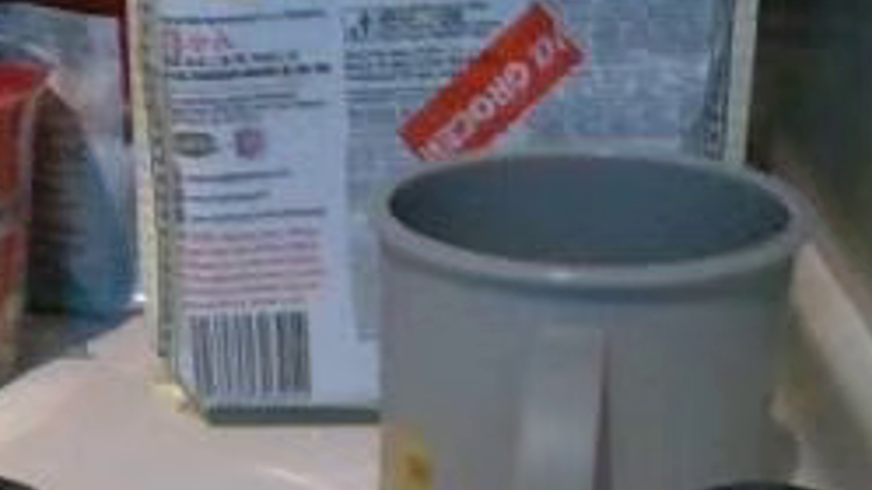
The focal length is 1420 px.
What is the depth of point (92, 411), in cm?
38.1
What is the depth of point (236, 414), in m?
0.374
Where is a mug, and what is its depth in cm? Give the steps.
Position in the image: (579, 302)
Edge pixels: (383, 400), (768, 400)
Apparent size = 768 − 383 = 385 px
Actual size ≈ 7.1 cm
Distance = focal length × actual size ÷ apparent size = 1420 × 7.1 ÷ 385 = 26.2 cm
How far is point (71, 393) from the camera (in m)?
0.390
